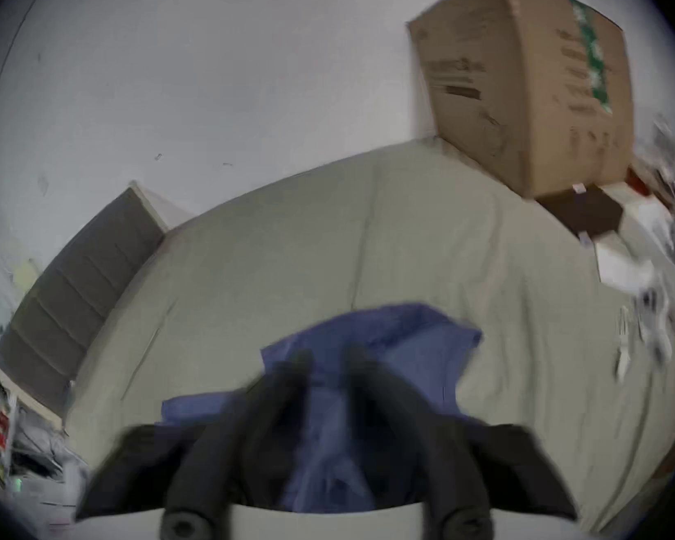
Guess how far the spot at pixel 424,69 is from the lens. Around 63.7 cm
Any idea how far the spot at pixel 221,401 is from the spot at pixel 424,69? Around 116.0 cm
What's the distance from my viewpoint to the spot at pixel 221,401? Around 29.6 cm
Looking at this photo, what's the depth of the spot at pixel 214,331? Around 41.4 cm
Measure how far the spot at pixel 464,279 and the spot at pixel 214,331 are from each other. Around 46.2 cm
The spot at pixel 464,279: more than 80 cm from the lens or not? No
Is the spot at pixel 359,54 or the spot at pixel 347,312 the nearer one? The spot at pixel 347,312
